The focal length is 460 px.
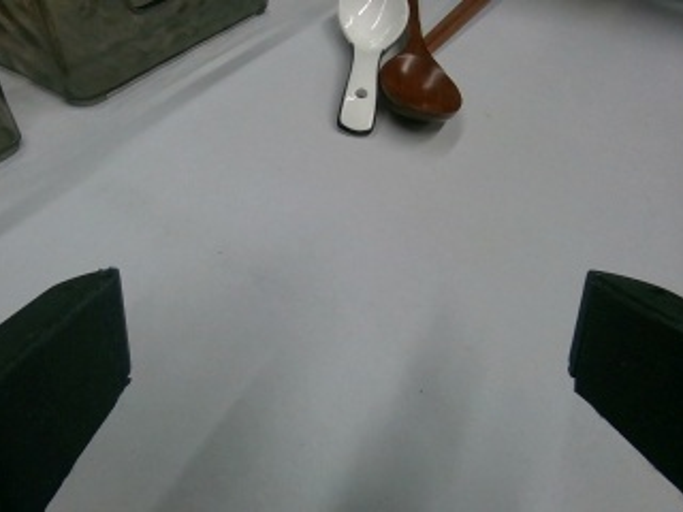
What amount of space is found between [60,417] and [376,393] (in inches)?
3.64

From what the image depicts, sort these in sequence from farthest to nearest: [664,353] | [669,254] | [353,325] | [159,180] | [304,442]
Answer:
[669,254], [159,180], [353,325], [304,442], [664,353]

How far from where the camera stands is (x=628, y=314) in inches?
3.02

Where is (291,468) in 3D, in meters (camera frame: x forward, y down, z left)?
(0.122, 0.056, 0.013)

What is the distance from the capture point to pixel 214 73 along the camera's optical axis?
23.3 cm

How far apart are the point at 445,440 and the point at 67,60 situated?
20.3 cm

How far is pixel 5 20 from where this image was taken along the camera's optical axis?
18.4 cm

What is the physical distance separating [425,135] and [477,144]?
0.084 feet

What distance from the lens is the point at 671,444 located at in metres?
0.07

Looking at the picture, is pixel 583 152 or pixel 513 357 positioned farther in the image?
pixel 583 152

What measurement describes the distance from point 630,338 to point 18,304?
157 mm

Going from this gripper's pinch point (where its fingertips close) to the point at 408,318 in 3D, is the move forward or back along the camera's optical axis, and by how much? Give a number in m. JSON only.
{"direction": "forward", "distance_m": 0.045}

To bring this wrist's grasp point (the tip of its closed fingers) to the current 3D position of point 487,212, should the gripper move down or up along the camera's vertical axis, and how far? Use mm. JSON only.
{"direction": "up", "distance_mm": 26}

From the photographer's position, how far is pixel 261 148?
20.2 cm

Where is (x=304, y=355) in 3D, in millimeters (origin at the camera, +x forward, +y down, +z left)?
(143, 31, 12)

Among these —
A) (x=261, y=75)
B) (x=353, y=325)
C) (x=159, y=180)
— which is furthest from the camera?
(x=261, y=75)

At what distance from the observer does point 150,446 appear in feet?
0.39

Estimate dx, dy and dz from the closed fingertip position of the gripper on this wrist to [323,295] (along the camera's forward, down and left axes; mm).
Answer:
(44, 6, 8)

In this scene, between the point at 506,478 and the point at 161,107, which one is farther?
the point at 161,107

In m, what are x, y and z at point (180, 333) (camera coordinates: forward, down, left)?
(0.140, 0.024, 0.050)

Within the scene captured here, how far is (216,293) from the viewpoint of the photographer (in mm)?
151

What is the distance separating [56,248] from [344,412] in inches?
4.33

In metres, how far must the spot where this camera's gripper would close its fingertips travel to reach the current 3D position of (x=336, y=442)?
0.05

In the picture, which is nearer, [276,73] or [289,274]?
[289,274]

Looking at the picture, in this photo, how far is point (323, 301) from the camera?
0.16 metres

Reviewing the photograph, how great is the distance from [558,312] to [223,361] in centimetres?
11.9

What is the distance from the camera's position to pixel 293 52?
0.855 feet
